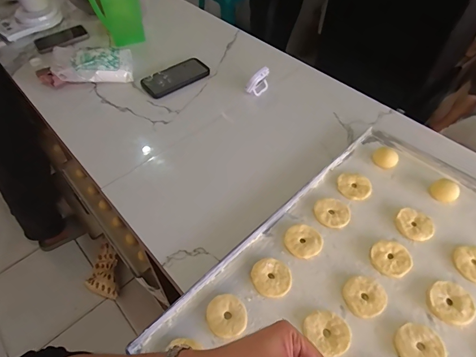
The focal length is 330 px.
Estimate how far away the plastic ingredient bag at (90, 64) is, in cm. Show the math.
Endpoints: (36, 72), (132, 65)
Actual size ≈ 24.8 cm
Apparent size = √((132 - 36)² + (72 - 65)²) = 96 px
Depth = focal length × actual size / apparent size = 330 × 24.8 / 96 = 85.2 cm
